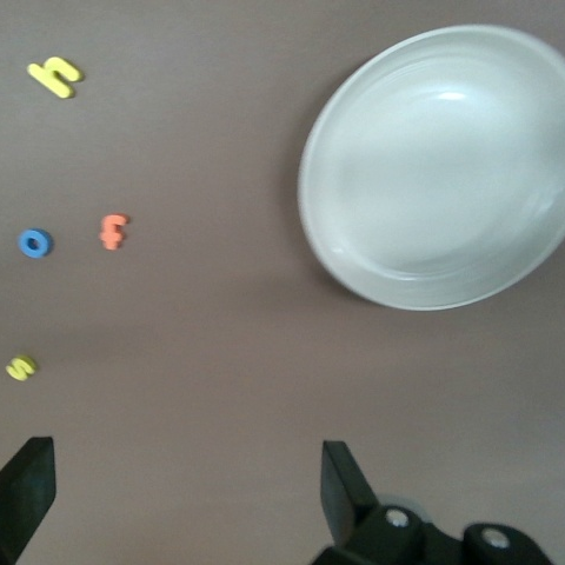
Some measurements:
<question>How far ahead of the fingertips is the plate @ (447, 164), measured along the gripper's pointing direction, in m?</question>
<answer>0.186</answer>
<question>How far should the fingers shift up or down, in the wrist frame, to be in line with the plate, in m? Count up as positive.</question>
<answer>0.128</answer>
<question>For alignment with the plate, what lateral step should the arm take, in m? Use signs: + is left.</question>
<answer>-0.180</answer>
